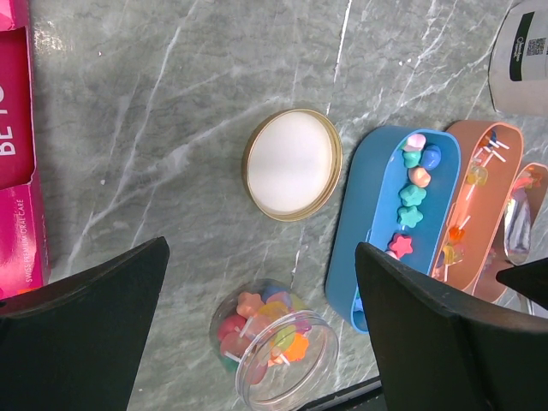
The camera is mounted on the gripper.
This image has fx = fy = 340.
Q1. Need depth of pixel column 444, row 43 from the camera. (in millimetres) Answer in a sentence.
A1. The range from the camera to pixel column 444, row 43 is 306 millimetres.

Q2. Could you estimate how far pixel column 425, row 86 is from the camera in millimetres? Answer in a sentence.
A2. Looking through the camera, pixel column 425, row 86 is about 311 millimetres away.

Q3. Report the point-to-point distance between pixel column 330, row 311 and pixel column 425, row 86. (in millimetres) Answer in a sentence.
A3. The 3D distance between pixel column 330, row 311 and pixel column 425, row 86 comes to 236 millimetres.

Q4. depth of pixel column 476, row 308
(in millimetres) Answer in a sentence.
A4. In this image, the depth of pixel column 476, row 308 is roughly 76 millimetres.

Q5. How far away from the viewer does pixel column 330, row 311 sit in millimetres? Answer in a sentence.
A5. Pixel column 330, row 311 appears at a camera distance of 341 millimetres.

